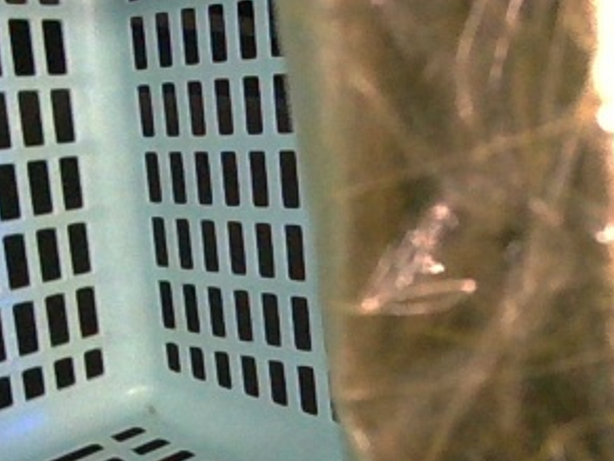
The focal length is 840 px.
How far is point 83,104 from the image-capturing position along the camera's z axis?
1.135 ft

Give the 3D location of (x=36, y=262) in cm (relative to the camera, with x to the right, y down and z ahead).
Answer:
(-10.6, 1.3, 34.2)

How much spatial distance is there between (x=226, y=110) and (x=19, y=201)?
0.091 metres

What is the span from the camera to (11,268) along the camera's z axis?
335 millimetres

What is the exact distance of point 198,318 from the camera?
0.347 metres

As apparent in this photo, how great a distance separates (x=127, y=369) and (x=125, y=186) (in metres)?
0.079

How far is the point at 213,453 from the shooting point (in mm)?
335

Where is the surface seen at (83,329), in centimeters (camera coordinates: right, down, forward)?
(-9.3, 4.1, 35.8)

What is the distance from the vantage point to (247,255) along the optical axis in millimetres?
321

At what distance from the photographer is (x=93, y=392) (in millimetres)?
361

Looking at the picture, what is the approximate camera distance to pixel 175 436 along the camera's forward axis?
0.351 m

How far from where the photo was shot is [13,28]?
336 mm

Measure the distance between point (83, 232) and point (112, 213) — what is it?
0.046 ft

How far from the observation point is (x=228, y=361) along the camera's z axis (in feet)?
1.116

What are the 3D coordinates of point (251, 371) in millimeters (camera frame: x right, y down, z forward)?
(-21, 55, 332)

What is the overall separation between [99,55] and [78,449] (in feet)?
0.522
